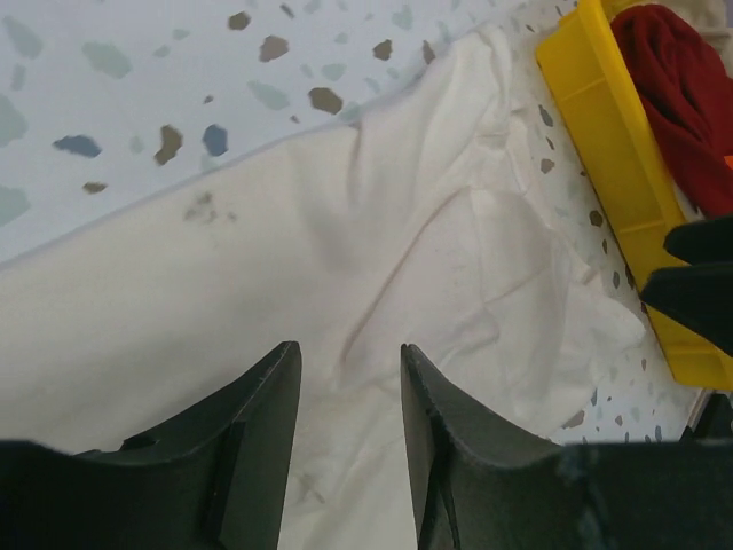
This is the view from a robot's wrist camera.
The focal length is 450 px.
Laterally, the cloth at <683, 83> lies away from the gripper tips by 253 mm right.
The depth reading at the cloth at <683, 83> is 347 mm.
